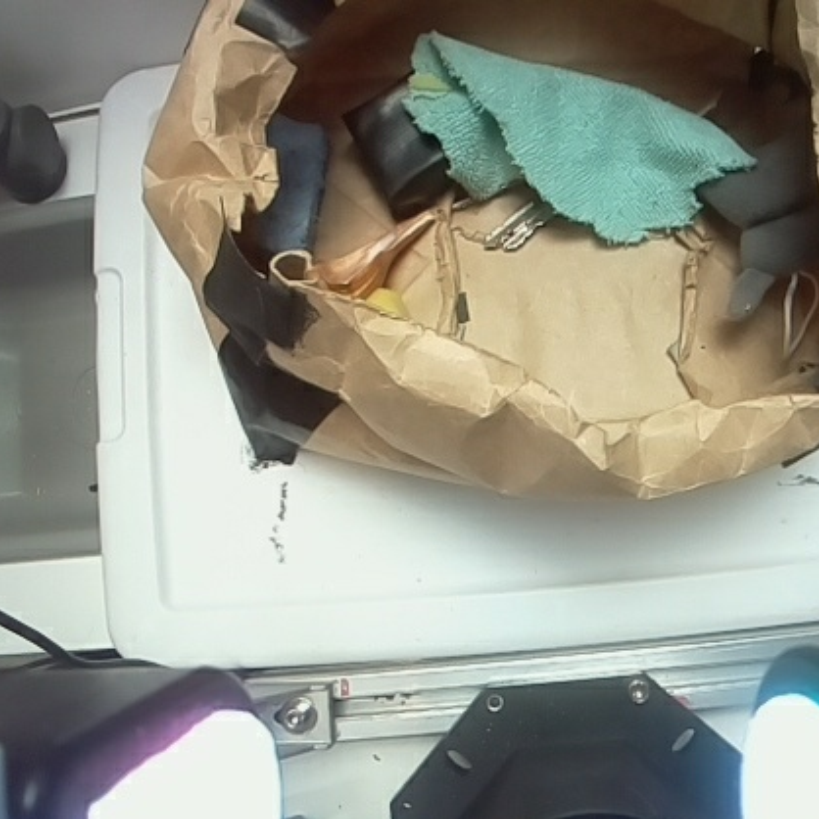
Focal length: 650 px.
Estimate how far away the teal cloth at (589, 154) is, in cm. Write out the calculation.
Actual size ≈ 13.2 cm
Edges: (407, 94), (694, 189)
Apparent size = √((694 − 407)² + (189 − 94)²) = 302 px
Distance = focal length × actual size / apparent size = 650 × 13.2 / 302 = 28.4 cm
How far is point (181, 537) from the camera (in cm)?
29.4
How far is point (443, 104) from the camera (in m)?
0.271
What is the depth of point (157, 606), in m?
0.290
